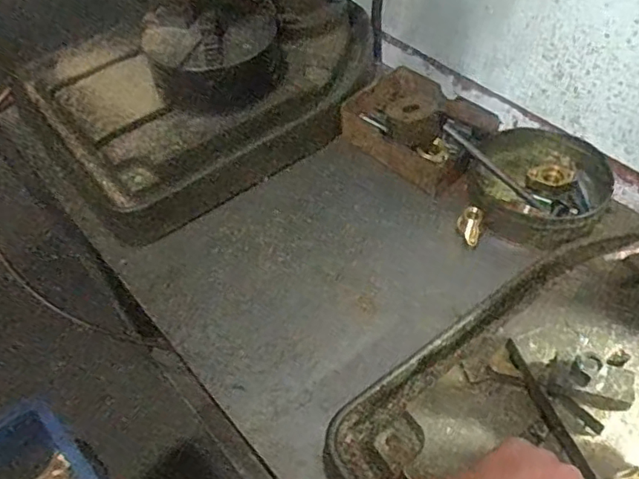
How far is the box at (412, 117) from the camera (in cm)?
75.6
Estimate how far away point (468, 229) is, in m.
0.651
